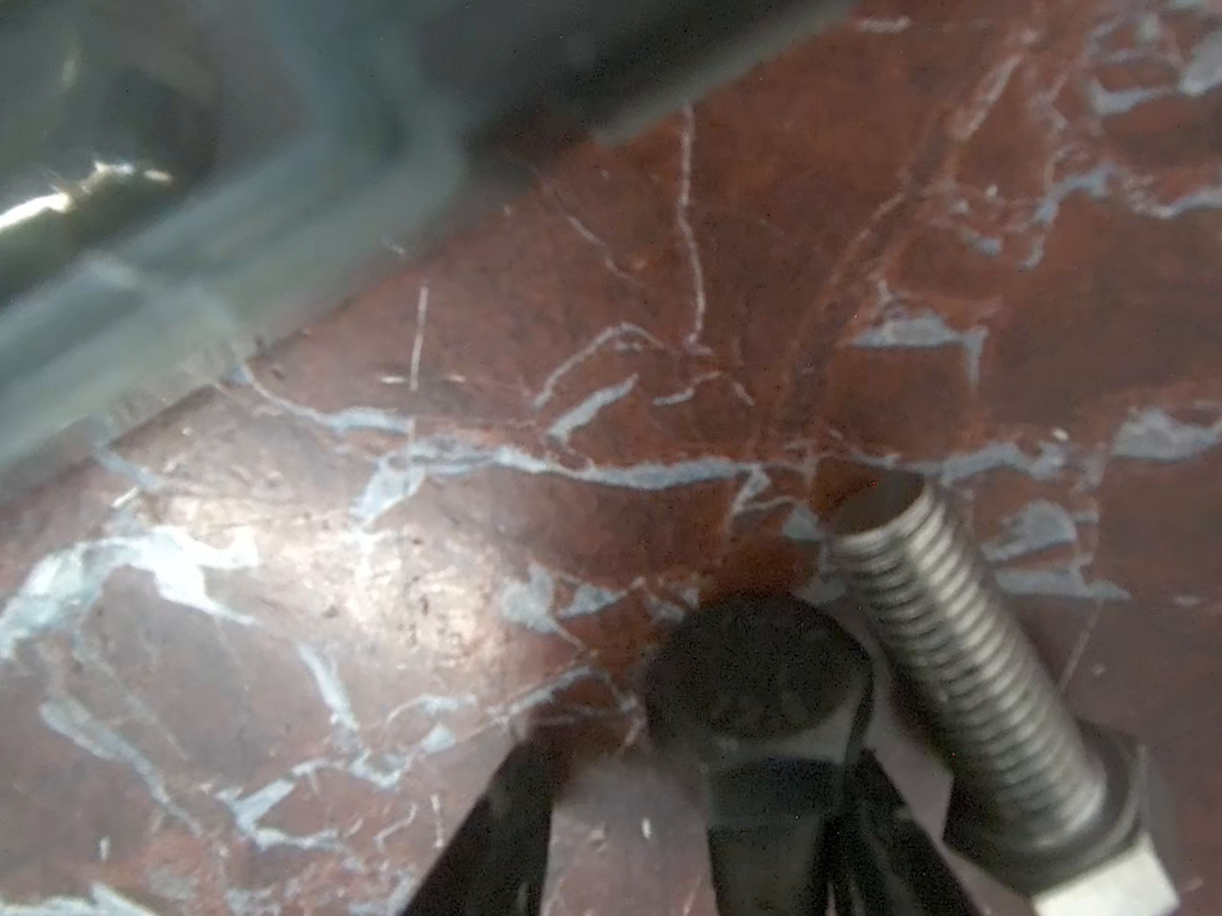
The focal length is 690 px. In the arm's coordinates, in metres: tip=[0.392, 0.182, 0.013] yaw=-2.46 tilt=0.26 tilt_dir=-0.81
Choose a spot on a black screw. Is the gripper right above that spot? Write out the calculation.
Black screw: at (759, 698)
Spot straight below the gripper: (673, 758)
Offset right in the picture ≈ 0.011 m
Offset up in the picture ≈ 0.020 m
Picture right, in the arm's axes = (cos(yaw), sin(yaw)) = (cos(-2.46), sin(-2.46)) = (-0.777, -0.630)
Picture up, in the arm's axes = (-sin(yaw), cos(yaw)) = (0.630, -0.777)
Move = offset right × picture right + offset up × picture up = 0.011 × (-0.777, -0.630) + 0.020 × (0.630, -0.777) = (0.004, -0.022) m
New position = tip + move = (0.392, 0.182) + (0.004, -0.022) = (0.396, 0.160) m
Length of the move = √(0.004² + (-0.022)²) = 0.022 m
Lined up (within 0.02 m)? 0.022 ≥ 0.02, so no
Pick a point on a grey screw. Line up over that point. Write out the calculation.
Grey screw: at (975, 721)
Spot straight below the gripper: (673, 758)
Offset right in the picture ≈ 0.036 m
Offset up in the picture ≈ 0.016 m
Picture right, in the arm's axes = (cos(yaw), sin(yaw)) = (cos(-2.46), sin(-2.46)) = (-0.777, -0.630)
Picture up, in the arm's axes = (-sin(yaw), cos(yaw)) = (0.630, -0.777)
Move = offset right × picture right + offset up × picture up = 0.036 × (-0.777, -0.630) + 0.016 × (0.630, -0.777) = (-0.018, -0.035) m
New position = tip + move = (0.392, 0.182) + (-0.018, -0.035) = (0.374, 0.147) m
Length of the move = √((-0.018)² + (-0.035)²) = 0.039 m
Lined up already (within 0.02 m)? 0.039 ≥ 0.02, so no
